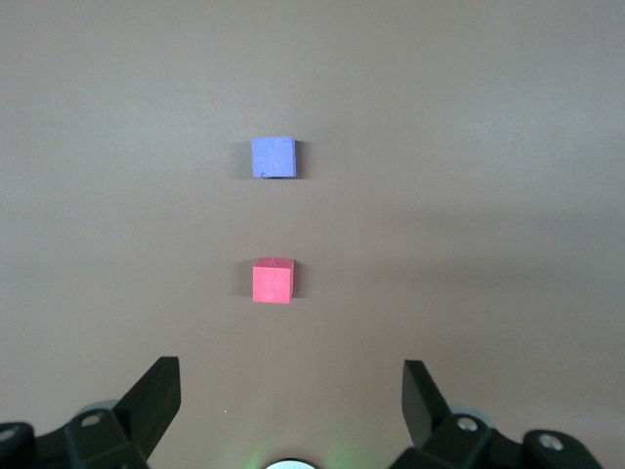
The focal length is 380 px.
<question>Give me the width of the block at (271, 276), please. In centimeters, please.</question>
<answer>About 6.3cm.</answer>
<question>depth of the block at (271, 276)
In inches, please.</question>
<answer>About 23.7in.</answer>
